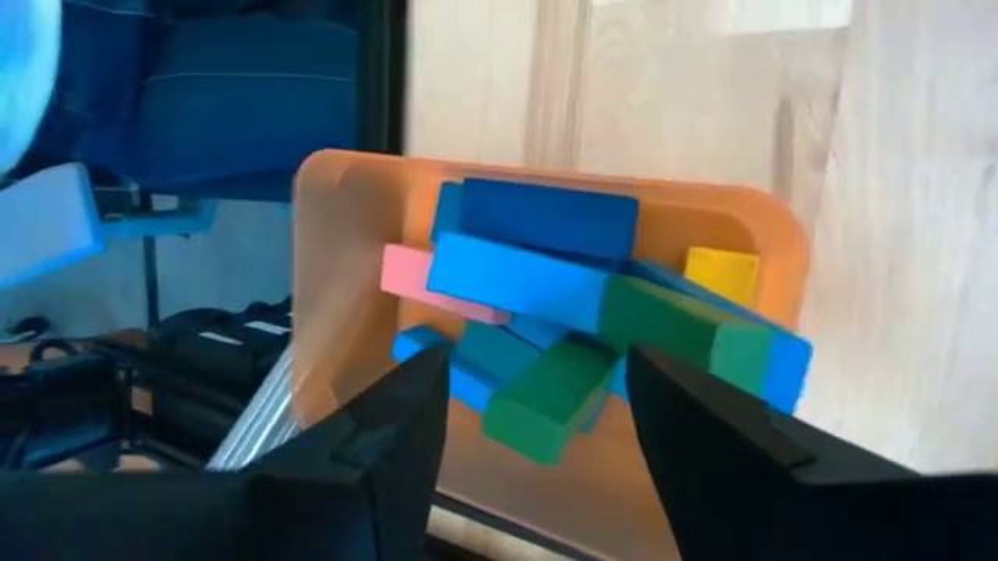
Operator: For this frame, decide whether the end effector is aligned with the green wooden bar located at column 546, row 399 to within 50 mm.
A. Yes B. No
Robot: A. Yes
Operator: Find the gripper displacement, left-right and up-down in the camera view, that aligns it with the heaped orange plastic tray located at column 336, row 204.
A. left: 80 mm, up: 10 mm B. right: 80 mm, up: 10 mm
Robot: A. left: 80 mm, up: 10 mm
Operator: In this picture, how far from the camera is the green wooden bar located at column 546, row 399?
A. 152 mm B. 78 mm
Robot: A. 152 mm
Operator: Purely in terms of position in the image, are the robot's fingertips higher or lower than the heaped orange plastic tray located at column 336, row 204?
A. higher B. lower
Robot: B. lower
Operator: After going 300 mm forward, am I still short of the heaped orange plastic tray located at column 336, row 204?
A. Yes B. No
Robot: B. No
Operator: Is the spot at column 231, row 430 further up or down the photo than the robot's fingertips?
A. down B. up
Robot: A. down
